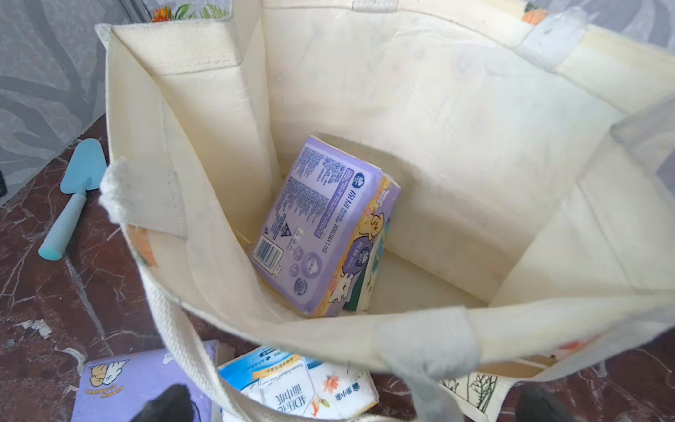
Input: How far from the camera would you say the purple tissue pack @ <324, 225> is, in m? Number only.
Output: 0.298
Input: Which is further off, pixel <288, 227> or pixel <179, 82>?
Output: pixel <288, 227>
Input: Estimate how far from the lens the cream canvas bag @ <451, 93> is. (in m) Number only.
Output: 0.291
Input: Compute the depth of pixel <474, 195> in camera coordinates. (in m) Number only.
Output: 0.297
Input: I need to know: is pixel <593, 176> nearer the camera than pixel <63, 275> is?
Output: yes
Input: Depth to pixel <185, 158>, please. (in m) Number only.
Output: 0.205
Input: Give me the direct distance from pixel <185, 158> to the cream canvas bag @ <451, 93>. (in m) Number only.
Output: 0.224
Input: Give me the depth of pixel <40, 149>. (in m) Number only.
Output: 0.626
